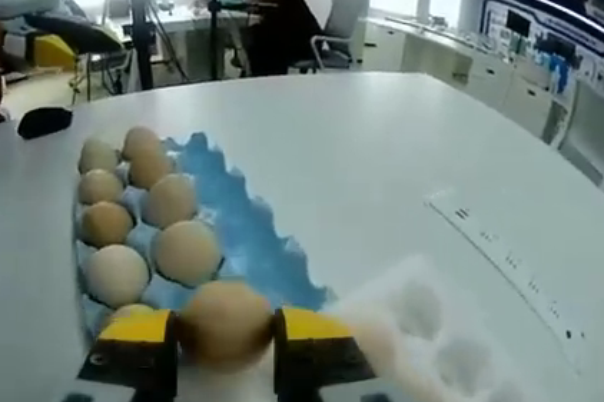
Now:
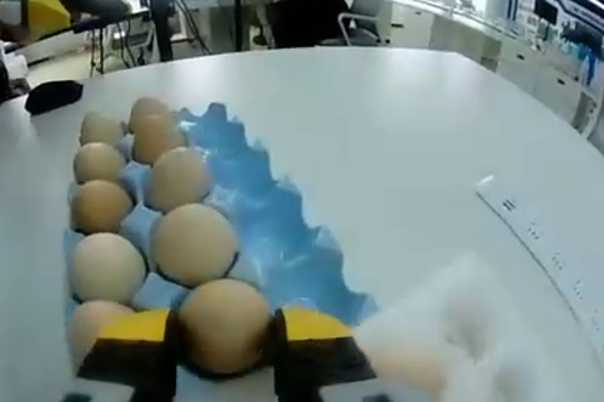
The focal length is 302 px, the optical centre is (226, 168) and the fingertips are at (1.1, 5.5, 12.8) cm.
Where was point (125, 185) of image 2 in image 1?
[125, 205]
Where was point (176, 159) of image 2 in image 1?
[169, 184]
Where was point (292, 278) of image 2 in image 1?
[268, 277]
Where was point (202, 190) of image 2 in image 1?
[191, 210]
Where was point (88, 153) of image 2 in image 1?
[93, 179]
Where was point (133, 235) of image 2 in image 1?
[137, 246]
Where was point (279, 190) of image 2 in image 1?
[254, 208]
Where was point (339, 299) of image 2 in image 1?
[306, 292]
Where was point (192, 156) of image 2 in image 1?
[181, 182]
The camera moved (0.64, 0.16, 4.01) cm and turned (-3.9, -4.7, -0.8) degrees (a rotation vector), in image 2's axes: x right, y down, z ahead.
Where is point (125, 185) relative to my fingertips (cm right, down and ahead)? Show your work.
In image 1: (125, 205)
Lens distortion: small
Corrected for the turn = (125, 205) rotated by (3.9, 4.7, 0.8) degrees = (152, 182)
Shift in x = 152 − 125 = 27 px
Pixels from centre = 152 − 226 = -74 px
Depth = (focal length × move right − pixels from centre × move ahead) / shift = (302 × 0.64 − (-74) × 4.01) / 27 = (193.28 − (-296.74)) / 27 = 490.02 / 27 = 18.1 cm
Right of the camera ≈ -6.4 cm
Down from the camera ≈ 1.0 cm
From the fingertips = (right, down, depth) − fingertips = (-6.4, 1.0, 18.1) − (1.1, 5.5, 12.8) = (-7.5, -4.5, 5.3) cm
Would the fingertips close on that exact spot? no
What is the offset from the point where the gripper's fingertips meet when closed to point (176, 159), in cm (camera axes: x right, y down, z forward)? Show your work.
In image 1: (169, 184)
Lens distortion: small
Corrected for the turn = (169, 184) rotated by (3.9, 4.7, 0.8) degrees = (194, 163)
Shift in x = 194 − 176 = 18 px
Pixels from centre = 194 − 226 = -32 px
Depth = (focal length × move right − pixels from centre × move ahead) / shift = (302 × 0.64 − (-32) × 4.01) / 18 = (193.28 − (-128.32)) / 18 = 321.6 / 18 = 17.9 cm
Right of the camera = (x − centre x) × depth / focal length = (176 − 226) × 17.9 / 302 = -3.0 cm
Down from the camera = (y − centre y) × depth / focal length = (159 − 168) × 17.9 / 302 = -0.5 cm
From the fingertips = (right, down, depth) − fingertips = (-3.0, -0.5, 17.9) − (1.1, 5.5, 12.8) = (-4.1, -6.0, 5.1) cm
Would the fingertips close on that exact spot? no
